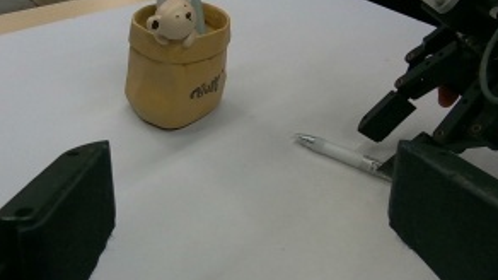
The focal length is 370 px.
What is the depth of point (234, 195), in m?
0.255
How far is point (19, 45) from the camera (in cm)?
37.7
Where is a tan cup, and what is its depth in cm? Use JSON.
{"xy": [176, 74], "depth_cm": 26.7}
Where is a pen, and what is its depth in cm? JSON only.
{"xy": [312, 142], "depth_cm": 29.4}
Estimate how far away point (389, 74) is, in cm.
40.9
